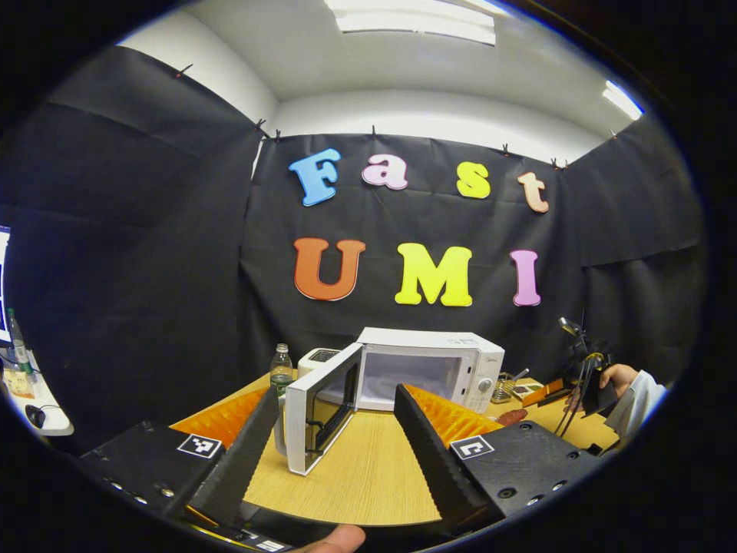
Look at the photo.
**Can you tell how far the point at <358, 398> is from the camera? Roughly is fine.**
The camera is 58 centimetres from the point at <358, 398>.

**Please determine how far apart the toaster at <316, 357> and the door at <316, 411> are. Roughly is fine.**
roughly 33 centimetres

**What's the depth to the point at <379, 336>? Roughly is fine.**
Maybe 67 centimetres.

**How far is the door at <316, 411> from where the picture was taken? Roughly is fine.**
The camera is 32 centimetres from the door at <316, 411>.

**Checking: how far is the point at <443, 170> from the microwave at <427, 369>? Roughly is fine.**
Best guess: 102 centimetres.

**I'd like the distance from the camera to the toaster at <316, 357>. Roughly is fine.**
The camera is 64 centimetres from the toaster at <316, 357>.

